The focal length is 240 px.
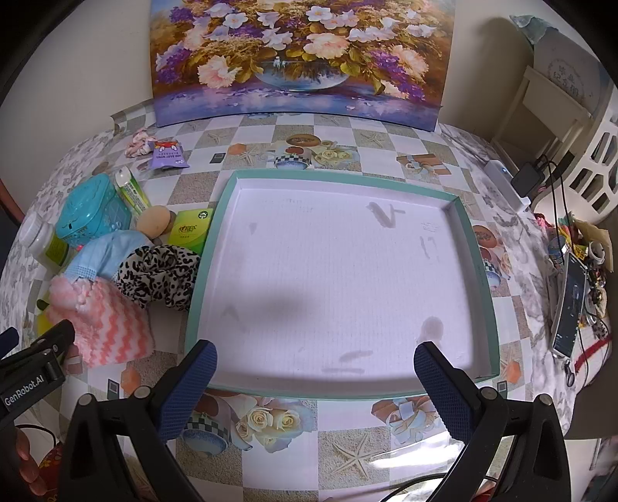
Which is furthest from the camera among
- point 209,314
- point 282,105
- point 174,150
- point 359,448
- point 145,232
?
point 282,105

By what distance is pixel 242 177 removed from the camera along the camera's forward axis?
0.261 meters

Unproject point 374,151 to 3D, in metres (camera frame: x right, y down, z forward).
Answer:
(0.097, -0.191, 0.330)

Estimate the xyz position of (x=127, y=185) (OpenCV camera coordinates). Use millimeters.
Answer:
(-225, -105, 207)

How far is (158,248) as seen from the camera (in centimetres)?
18.5

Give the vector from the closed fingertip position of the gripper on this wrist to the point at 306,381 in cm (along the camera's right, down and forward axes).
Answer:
(-0.7, 5.7, 5.9)

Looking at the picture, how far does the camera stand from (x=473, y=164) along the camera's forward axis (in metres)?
0.358

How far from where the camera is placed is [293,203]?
0.269 meters

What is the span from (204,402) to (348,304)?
0.163m

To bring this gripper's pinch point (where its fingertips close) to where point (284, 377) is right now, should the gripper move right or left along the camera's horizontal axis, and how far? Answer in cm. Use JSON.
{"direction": "left", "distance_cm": 2.6}

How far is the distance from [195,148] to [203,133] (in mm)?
50

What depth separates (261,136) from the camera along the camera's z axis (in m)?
0.332

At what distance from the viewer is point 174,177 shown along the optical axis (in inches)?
11.36

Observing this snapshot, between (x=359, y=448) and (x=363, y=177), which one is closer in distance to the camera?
(x=359, y=448)

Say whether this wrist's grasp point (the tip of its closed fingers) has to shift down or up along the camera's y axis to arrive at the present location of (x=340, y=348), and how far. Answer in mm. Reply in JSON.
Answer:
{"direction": "down", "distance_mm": 32}

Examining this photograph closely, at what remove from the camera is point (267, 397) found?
0.595 ft

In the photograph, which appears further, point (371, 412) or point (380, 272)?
point (380, 272)

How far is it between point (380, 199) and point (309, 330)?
0.185 meters

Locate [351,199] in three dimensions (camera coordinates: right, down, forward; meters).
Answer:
(0.047, -0.089, 0.278)

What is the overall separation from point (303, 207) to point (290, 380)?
18.5cm

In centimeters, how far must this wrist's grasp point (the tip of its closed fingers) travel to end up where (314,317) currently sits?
8.4

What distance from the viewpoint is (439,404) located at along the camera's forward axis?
7.4 cm

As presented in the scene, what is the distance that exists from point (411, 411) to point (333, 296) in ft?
0.447

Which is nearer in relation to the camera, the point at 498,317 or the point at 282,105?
the point at 498,317

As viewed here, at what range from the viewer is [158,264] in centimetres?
18.0

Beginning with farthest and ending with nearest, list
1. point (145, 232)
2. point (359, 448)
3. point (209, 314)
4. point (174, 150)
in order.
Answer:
point (174, 150)
point (145, 232)
point (209, 314)
point (359, 448)

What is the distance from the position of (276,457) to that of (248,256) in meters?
0.195
